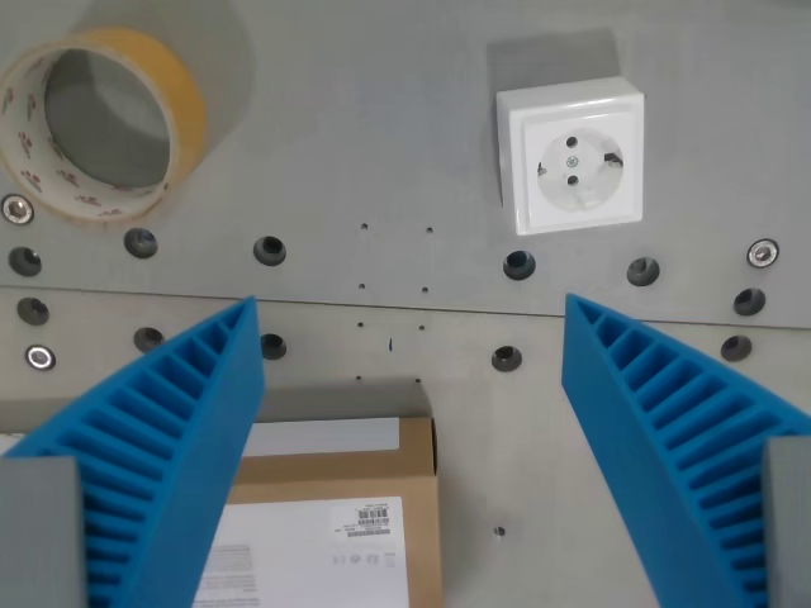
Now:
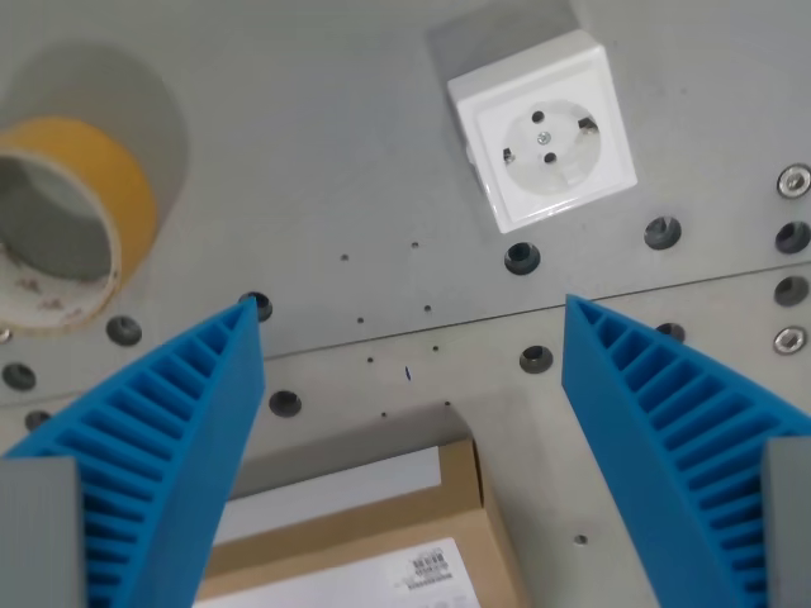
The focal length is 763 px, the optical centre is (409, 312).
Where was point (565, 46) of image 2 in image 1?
[609, 88]
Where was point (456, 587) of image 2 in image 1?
[390, 543]
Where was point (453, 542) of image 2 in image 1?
[399, 501]
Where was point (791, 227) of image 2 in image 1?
[749, 292]
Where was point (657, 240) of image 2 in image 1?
[636, 277]
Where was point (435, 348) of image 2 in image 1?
[421, 328]
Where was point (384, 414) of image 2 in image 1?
[359, 378]
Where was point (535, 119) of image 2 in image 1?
[569, 143]
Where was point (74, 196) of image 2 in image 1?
[132, 107]
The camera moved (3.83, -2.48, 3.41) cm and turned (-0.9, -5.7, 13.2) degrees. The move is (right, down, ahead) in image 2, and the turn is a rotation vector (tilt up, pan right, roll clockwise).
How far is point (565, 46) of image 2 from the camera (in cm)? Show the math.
Match in image 1: (609, 88)
Lens distortion: small
With the camera's turn undone = (609, 88) rotated by (0.9, 5.7, -13.2) degrees = (633, 18)
Parallax in x = 633 - 565 = 68 px
Pixels from centre = 633 - 409 = 224 px
Depth = (focal length × move right - pixels from centre × move ahead) / parallax = (763 × 3.83 - 224 × 3.41) / 68 = (2922.29 - 763.84) / 68 = 2158.45 / 68 = 31.7 cm
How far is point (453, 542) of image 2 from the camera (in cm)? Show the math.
Match in image 1: (399, 501)
Lens distortion: small
With the camera's turn undone = (399, 501) rotated by (0.9, 5.7, -13.2) degrees = (517, 478)
Parallax in x = 517 - 453 = 64 px
Pixels from centre = 517 - 409 = 108 px
Depth = (focal length × move right - pixels from centre × move ahead) / parallax = (763 × 3.83 - 108 × 3.41) / 64 = (2922.29 - 368.28) / 64 = 2554.01 / 64 = 39.9 cm
